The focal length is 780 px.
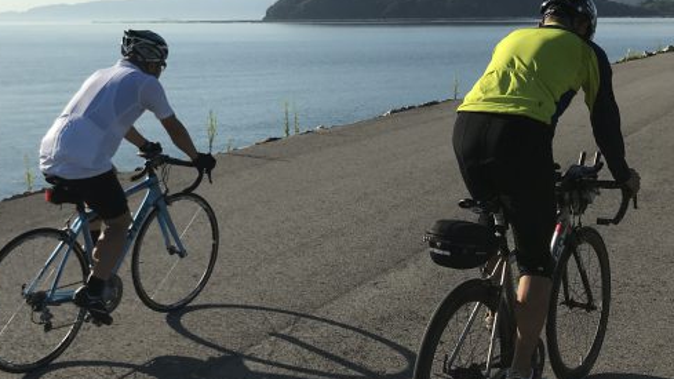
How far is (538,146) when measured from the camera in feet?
10.7

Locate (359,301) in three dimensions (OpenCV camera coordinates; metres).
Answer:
(0.15, 0.77, 5.49)

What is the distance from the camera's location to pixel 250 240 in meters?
6.96

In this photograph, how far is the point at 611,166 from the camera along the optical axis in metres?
3.43

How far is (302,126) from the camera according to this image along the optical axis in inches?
1121

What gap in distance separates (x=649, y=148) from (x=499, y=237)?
927 cm

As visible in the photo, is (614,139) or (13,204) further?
(13,204)

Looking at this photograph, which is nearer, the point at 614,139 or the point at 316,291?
the point at 614,139

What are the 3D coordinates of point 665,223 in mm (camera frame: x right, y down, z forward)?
(3089, 318, 7641)

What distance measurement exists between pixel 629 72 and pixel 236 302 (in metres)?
23.2

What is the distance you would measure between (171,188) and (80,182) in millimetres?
5050

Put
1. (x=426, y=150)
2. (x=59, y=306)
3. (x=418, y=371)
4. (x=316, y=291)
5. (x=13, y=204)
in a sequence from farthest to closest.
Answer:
(x=426, y=150)
(x=13, y=204)
(x=316, y=291)
(x=59, y=306)
(x=418, y=371)

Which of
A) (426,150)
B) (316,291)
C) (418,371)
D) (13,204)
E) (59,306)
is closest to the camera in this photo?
(418,371)

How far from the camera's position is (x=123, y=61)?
14.6 ft

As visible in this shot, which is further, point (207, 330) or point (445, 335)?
point (207, 330)

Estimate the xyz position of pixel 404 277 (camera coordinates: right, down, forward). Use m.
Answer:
(0.50, 0.66, 6.00)

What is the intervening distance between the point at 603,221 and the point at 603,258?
1.75 feet

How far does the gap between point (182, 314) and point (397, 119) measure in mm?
11334

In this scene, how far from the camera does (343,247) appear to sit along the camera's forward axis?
6.77 meters

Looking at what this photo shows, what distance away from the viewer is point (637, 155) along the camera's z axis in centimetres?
1124

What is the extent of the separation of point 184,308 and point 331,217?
2664mm

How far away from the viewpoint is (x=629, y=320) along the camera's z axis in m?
5.23

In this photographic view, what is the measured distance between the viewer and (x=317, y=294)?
221 inches
